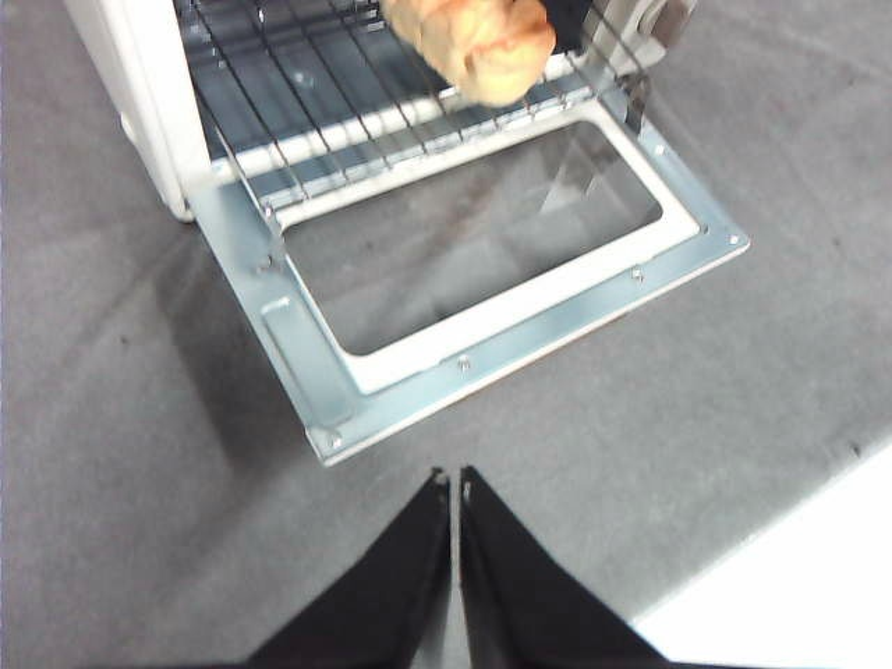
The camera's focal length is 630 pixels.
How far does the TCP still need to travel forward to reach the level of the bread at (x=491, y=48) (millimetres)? Approximately 237 millimetres.
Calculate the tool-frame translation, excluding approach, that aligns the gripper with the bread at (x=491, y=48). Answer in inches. Right 0.7 inches / up 3.8 inches.
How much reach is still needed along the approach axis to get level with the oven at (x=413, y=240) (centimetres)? Approximately 28.2 centimetres.
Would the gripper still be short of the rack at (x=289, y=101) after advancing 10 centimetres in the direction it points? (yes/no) Yes.
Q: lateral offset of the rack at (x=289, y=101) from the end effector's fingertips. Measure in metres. Left 0.098 metres.
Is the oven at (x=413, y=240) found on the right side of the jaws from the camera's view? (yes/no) No.
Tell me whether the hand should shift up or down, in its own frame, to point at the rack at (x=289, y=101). Up.
